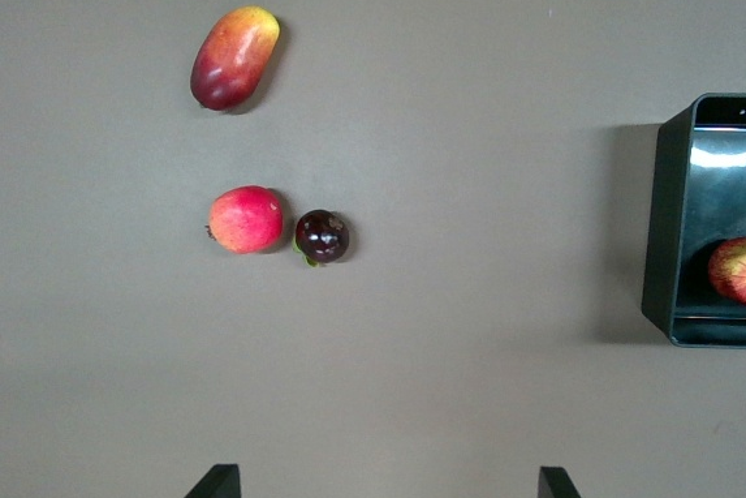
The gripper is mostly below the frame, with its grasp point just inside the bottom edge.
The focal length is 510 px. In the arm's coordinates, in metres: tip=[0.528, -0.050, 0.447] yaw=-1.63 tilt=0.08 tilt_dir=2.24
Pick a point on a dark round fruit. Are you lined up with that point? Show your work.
Dark round fruit: pixel (322, 236)
Going straight down, the gripper lands at: (435, 299)
Offset right in the picture ≈ -0.122 m
Offset up in the picture ≈ 0.078 m
Picture right, in the arm's axes = (cos(yaw), sin(yaw)) = (cos(-1.63), sin(-1.63)) = (-0.059, -0.998)
Picture up, in the arm's axes = (-sin(yaw), cos(yaw)) = (0.998, -0.059)
Move = offset right * picture right + offset up * picture up = -0.122 * (-0.059, -0.998) + 0.078 * (0.998, -0.059) = (0.085, 0.117) m
New position = tip + move = (0.528, -0.050) + (0.085, 0.117) = (0.613, 0.067) m
Length of the move = sqrt(0.085^2 + 0.117^2) = 0.145 m
Lined up (within 0.02 m)? 0.145 >= 0.02, so no
